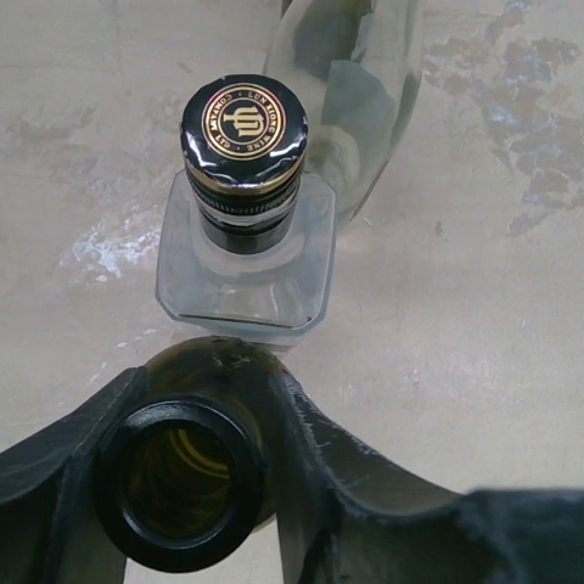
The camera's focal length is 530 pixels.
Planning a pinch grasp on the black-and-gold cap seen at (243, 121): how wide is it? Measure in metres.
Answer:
Around 0.027 metres, I'd say.
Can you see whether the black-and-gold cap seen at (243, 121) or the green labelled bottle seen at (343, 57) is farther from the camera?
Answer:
The green labelled bottle, I'd say.
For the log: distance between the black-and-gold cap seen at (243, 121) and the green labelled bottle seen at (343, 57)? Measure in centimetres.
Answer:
The distance is about 13.3 centimetres.
